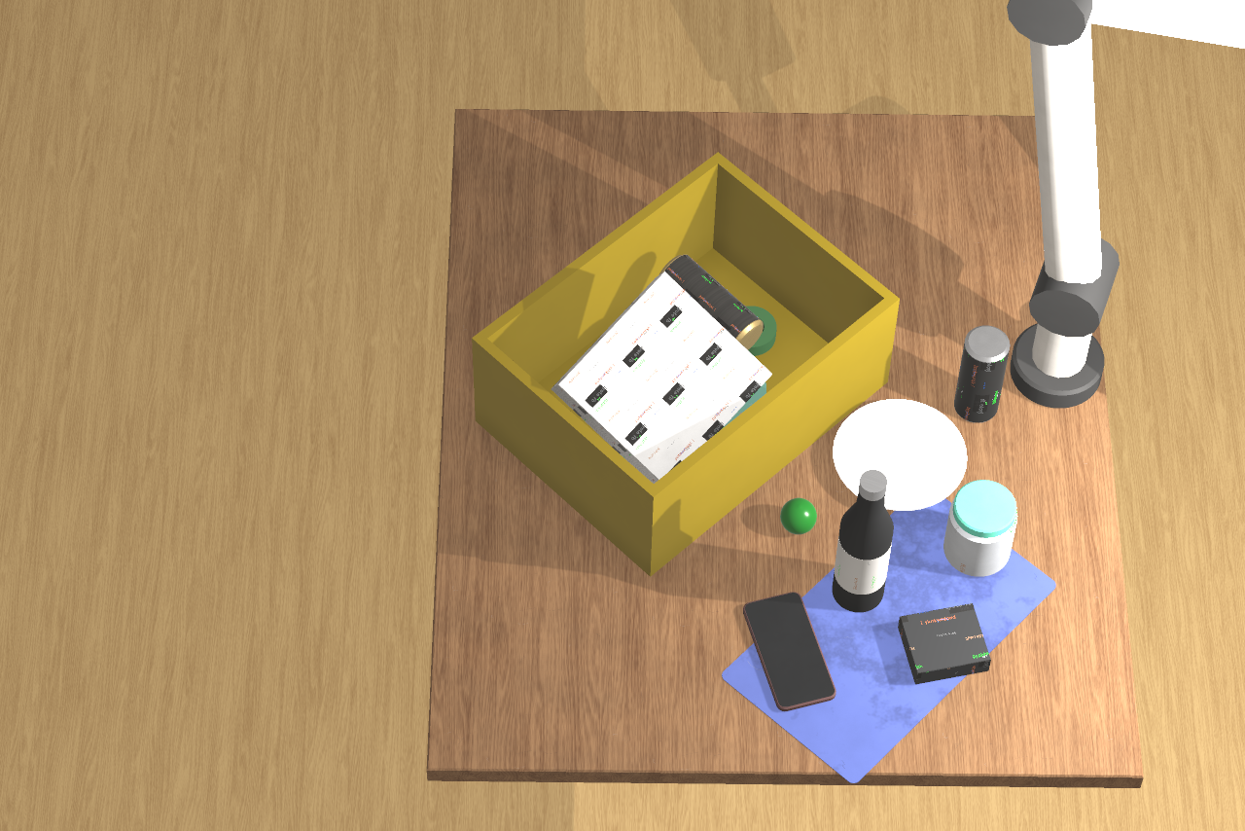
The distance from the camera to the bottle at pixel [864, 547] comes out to 3.60 meters.
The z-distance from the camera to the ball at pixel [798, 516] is 3.74 meters.
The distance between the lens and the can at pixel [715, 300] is 3.82 meters.
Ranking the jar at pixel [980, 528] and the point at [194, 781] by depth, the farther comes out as the point at [194, 781].
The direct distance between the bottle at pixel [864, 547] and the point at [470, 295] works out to 0.65 meters.
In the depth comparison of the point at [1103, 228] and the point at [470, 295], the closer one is the point at [470, 295].
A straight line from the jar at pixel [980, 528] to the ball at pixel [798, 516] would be 0.22 meters long.
